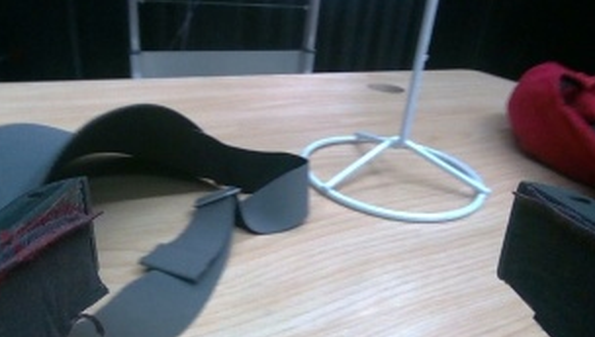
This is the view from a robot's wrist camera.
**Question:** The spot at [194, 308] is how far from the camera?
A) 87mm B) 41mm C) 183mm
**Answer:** C)

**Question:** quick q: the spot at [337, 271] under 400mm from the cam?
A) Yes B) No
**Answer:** A)

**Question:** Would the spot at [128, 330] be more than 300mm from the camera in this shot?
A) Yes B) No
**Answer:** B)

